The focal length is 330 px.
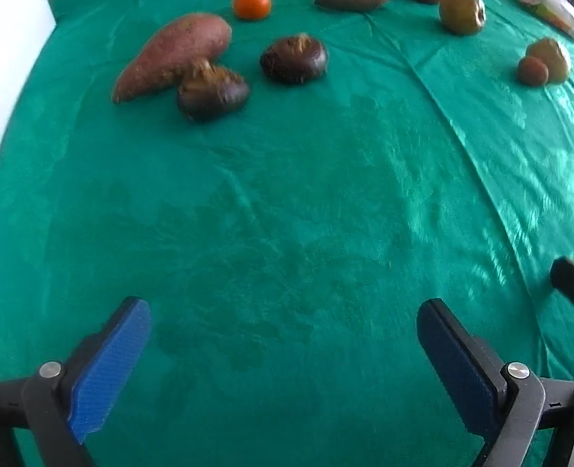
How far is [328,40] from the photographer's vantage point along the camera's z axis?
0.220 meters

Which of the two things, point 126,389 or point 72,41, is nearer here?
point 126,389

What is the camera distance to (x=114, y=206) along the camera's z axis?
0.147 m

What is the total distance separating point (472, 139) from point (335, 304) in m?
0.139

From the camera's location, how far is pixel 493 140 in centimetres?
17.9

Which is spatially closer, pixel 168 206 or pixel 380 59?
pixel 168 206

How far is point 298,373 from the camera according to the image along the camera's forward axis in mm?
118

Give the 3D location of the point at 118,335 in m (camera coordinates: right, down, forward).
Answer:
(-0.051, 0.032, 0.087)

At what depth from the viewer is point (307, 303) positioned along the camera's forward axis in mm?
130

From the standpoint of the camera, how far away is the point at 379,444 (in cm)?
10.4

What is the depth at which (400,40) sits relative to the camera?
0.748ft

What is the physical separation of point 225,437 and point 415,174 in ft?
0.501

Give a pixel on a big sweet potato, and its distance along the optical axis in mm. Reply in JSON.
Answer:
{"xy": [173, 56], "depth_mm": 165}

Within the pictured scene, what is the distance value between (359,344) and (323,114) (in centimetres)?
12.7

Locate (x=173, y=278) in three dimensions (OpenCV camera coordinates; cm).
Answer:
(-4.8, 2.0, 13.3)

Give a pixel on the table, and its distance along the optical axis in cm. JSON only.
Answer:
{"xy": [287, 201], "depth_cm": 15.2}

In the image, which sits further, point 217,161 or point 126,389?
point 217,161

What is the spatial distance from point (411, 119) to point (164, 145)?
0.482 feet

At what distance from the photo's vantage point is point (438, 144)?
17.3 centimetres
